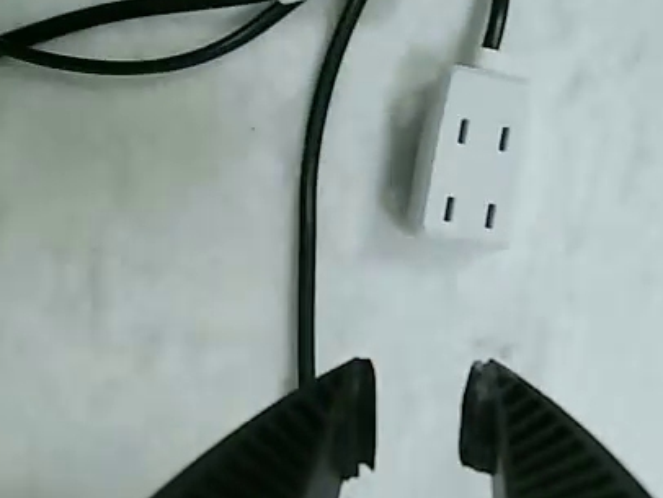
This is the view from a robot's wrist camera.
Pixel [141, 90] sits 0.221 m from the camera.
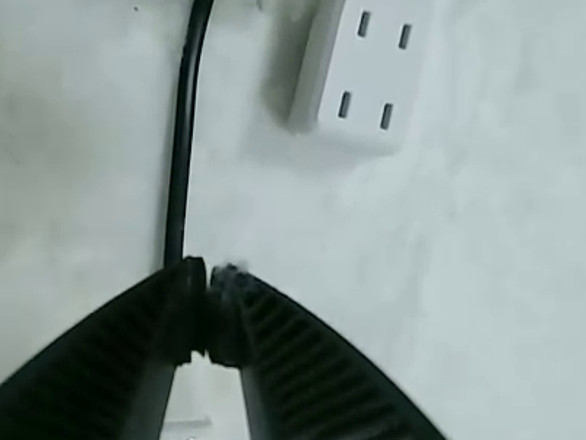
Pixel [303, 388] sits 0.099 m from the camera.
